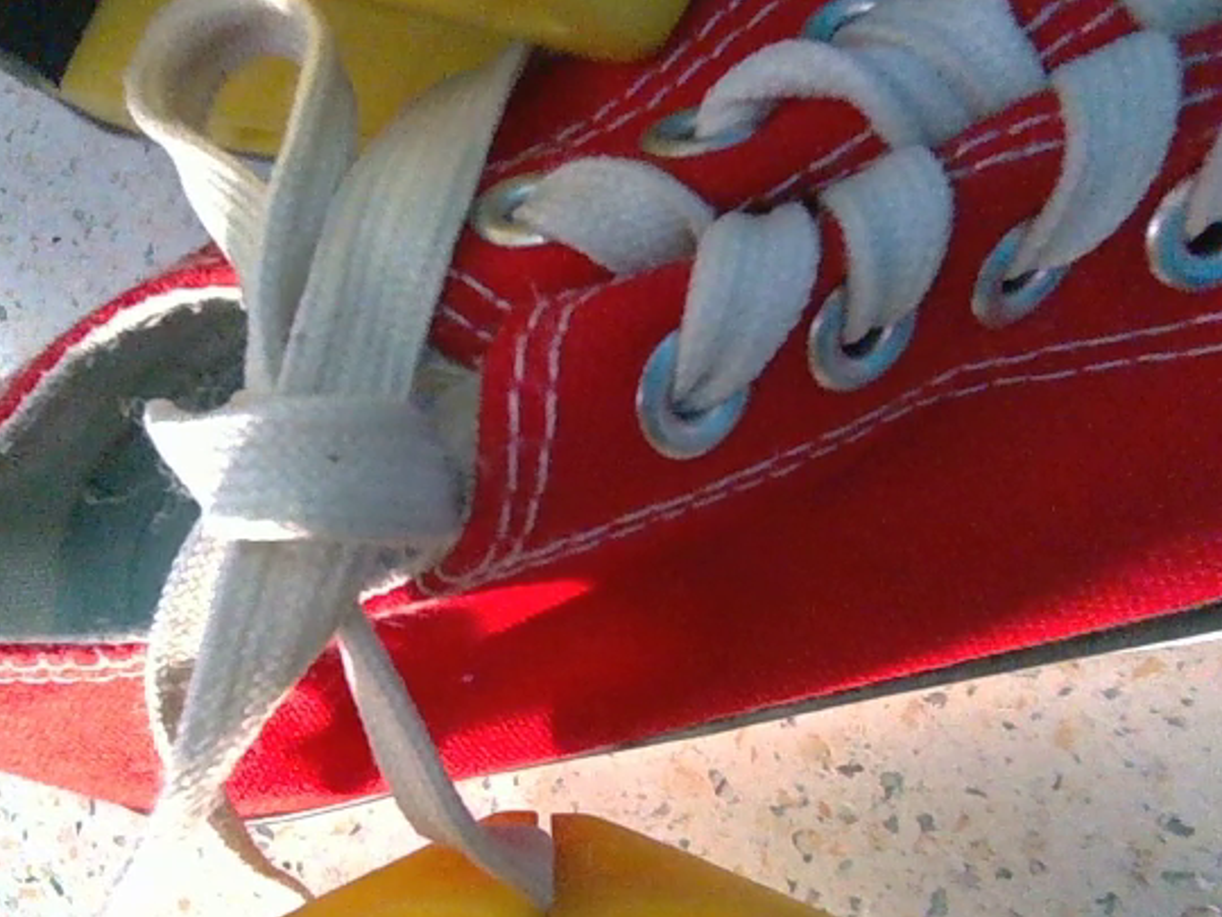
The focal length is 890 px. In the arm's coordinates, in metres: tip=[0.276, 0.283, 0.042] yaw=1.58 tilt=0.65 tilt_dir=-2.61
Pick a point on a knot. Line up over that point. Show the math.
Knot: at (279, 467)
Spot straight below the gripper: (634, 801)
Offset right in the image ~ -0.001 m
Offset up in the image ~ 0.035 m
Image right, in the arm's axes = (cos(yaw), sin(yaw)) = (cos(1.58), sin(1.58)) = (-0.009, 1.000)
Image up, in the arm's axes = (-sin(yaw), cos(yaw)) = (-1.000, -0.009)
Move = offset right * image right + offset up * image up = -0.001 * (-0.009, 1.000) + 0.035 * (-1.000, -0.009) = (-0.035, -0.001) m
Target = tip + move = (0.276, 0.283) + (-0.035, -0.001) = (0.241, 0.282) m
Distance to move = sqrt((-0.035)**2 + (-0.001)**2) = 0.035 m
Already lined up (within 0.02 m)? 0.035 >= 0.02, so no
